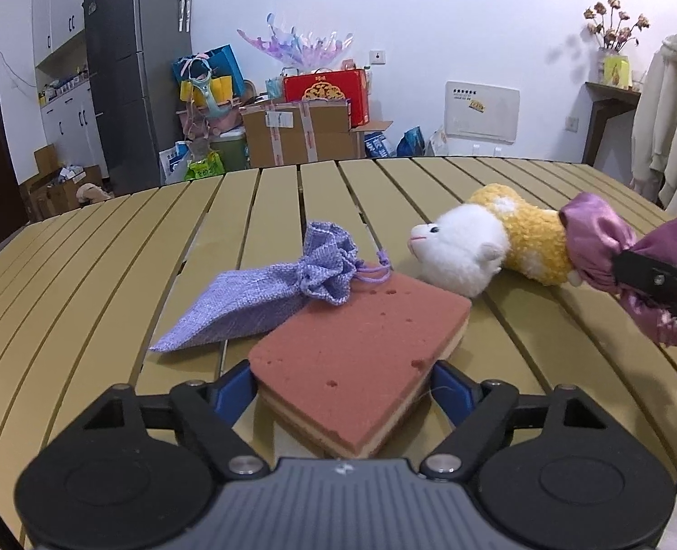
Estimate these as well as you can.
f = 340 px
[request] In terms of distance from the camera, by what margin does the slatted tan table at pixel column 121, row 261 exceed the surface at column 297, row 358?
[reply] 16.8 centimetres
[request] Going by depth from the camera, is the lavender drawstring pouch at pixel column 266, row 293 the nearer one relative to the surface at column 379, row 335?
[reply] no
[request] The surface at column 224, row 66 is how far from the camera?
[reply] 164.9 centimetres
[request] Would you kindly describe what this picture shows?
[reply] A gripper holds a reddish-brown, sponge-like block above a slatted tan table, with a bluish-lavender fabric pouch, a white and yellow plush toy and a shiny mauve fabric item nearby, and boxes and bags in the room behind.
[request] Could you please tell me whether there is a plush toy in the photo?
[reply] Yes, there is.
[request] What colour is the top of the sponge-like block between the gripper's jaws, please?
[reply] Reddish brown.
